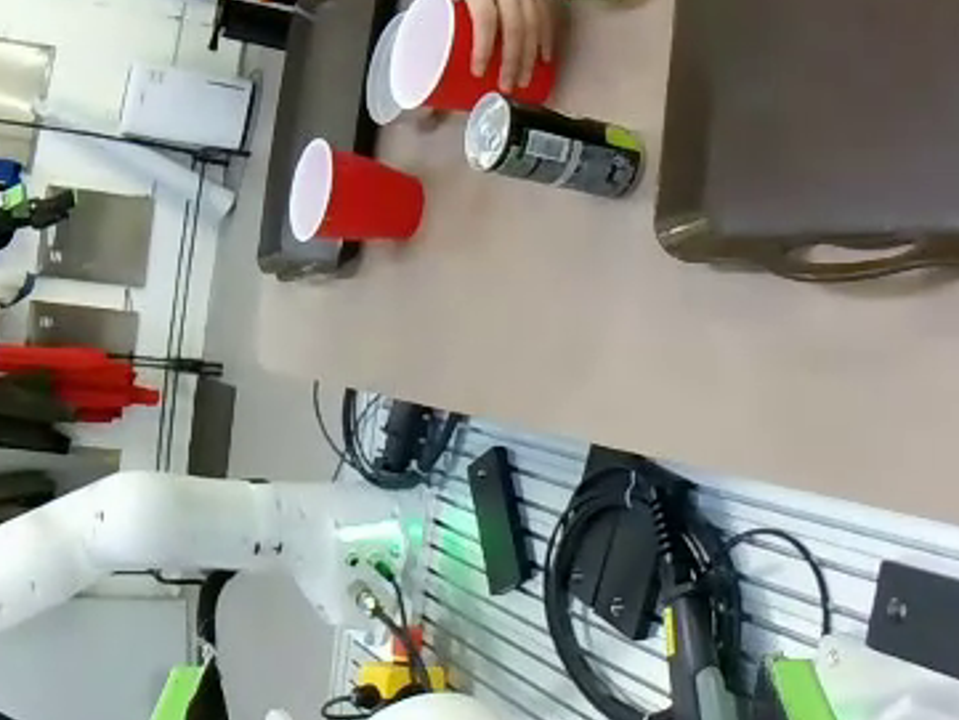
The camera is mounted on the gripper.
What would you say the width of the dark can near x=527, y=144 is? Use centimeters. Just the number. 4.8
